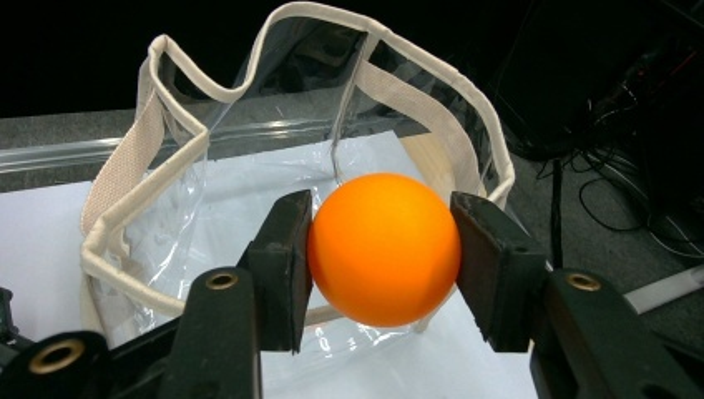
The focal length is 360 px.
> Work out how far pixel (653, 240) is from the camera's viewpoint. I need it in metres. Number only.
1.388
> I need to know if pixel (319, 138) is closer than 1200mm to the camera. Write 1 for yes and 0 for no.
1
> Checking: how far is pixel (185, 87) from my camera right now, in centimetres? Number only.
25.3
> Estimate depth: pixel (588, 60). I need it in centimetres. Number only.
124.7
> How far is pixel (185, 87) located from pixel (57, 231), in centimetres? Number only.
21.6
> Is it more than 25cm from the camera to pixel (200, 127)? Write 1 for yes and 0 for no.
0
